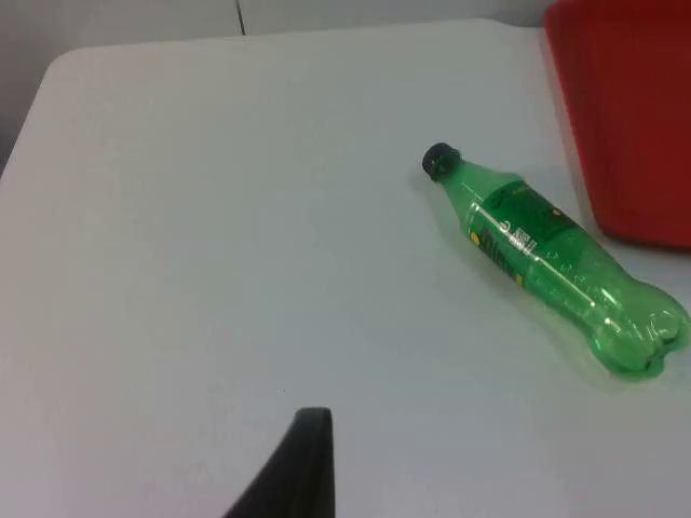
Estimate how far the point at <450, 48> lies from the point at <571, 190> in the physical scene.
235 millimeters

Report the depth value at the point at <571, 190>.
557 millimeters

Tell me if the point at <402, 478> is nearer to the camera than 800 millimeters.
Yep

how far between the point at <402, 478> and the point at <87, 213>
348 millimeters

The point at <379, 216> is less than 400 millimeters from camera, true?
Nope

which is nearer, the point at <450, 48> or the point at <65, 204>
The point at <65, 204>

